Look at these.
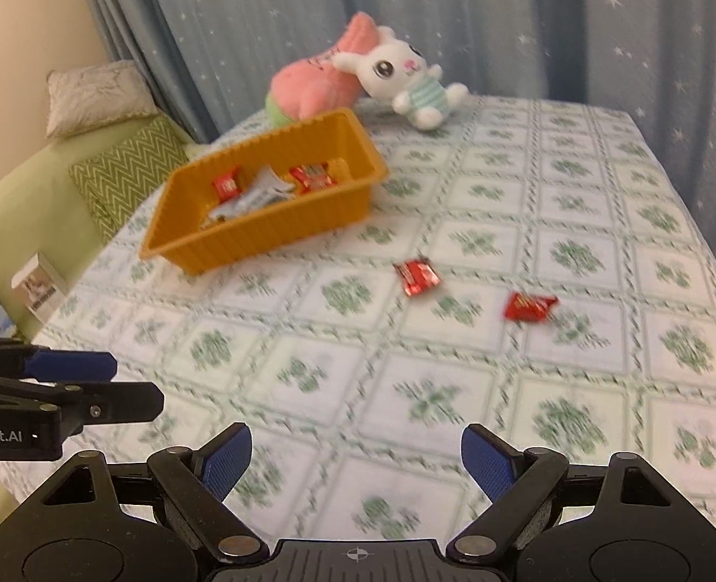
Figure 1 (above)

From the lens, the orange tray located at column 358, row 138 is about 44.4 cm away.
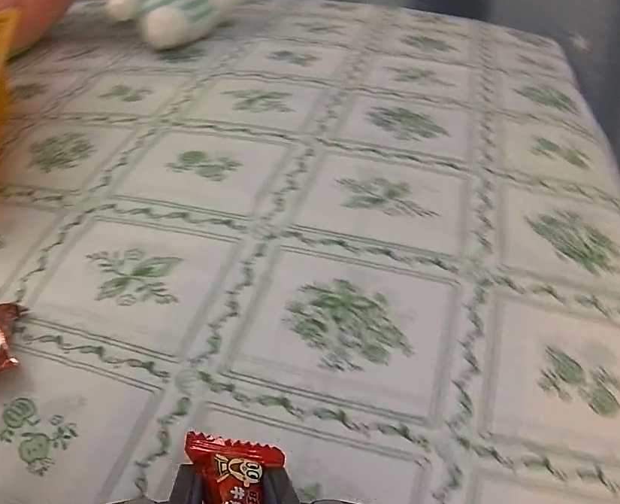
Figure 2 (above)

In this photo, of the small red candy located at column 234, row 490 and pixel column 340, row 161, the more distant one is pixel column 340, row 161.
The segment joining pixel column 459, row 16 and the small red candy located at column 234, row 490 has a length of 62.2 cm.
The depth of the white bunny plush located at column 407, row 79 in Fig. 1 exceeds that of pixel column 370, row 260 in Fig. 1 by 14.8 cm.
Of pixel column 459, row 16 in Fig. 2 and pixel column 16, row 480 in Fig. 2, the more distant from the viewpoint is pixel column 459, row 16 in Fig. 2.
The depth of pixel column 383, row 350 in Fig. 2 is 21.7 cm.
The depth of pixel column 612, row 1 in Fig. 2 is 50.4 cm.
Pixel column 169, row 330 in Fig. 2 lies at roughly 22.4 cm from the camera.
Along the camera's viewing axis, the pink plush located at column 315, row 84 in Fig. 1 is 54.3 cm out.
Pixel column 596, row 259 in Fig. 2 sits 25.8 cm from the camera.
